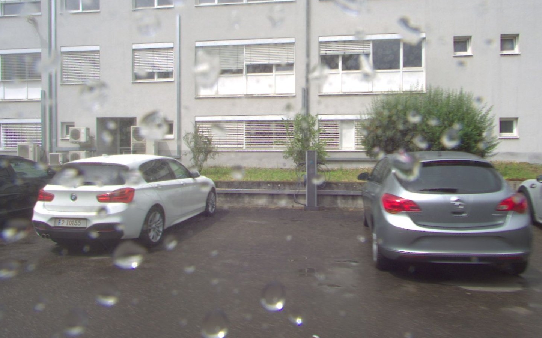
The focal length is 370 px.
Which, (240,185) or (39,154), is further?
(39,154)

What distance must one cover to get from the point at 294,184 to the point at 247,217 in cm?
198

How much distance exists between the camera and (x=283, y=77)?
15.3 metres

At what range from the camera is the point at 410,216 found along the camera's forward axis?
4.26m

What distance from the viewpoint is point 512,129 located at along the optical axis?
1418 cm

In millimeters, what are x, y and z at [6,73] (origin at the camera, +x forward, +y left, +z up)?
(17278, 12403, 4324)

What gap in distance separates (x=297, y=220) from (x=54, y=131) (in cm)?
1369

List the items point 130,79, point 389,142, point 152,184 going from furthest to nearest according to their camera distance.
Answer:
1. point 130,79
2. point 389,142
3. point 152,184

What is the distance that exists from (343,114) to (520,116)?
661cm

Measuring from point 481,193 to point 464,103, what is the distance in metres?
6.25

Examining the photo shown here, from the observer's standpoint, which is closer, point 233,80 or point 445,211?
point 445,211

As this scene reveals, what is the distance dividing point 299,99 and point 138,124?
282 inches

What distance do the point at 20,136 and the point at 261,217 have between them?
48.1 ft

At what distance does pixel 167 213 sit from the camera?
641 cm

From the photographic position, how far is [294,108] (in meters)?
15.1

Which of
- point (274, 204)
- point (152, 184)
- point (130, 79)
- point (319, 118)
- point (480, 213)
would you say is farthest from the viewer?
point (130, 79)

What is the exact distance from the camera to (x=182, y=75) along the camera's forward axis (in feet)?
51.8

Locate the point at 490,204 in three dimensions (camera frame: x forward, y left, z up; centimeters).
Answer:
(407, -243, -37)

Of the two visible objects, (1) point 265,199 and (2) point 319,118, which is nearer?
(1) point 265,199

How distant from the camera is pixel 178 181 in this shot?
272 inches

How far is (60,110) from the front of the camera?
1672 centimetres

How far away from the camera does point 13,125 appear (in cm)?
1719

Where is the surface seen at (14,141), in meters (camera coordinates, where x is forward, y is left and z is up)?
(17.17, 11.91, 1.25)
